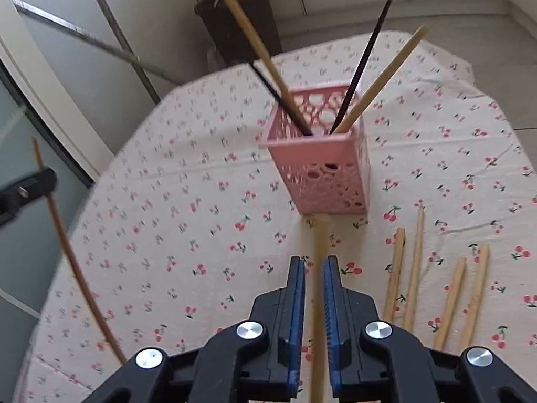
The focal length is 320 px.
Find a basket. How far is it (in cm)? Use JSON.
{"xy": [324, 172], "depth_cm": 26.4}
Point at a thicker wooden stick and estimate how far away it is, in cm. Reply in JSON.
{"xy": [350, 120], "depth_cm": 23.5}
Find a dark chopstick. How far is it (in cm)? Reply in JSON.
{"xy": [297, 122], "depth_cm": 28.2}
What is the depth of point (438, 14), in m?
1.078
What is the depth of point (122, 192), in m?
0.422
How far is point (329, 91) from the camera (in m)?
0.281
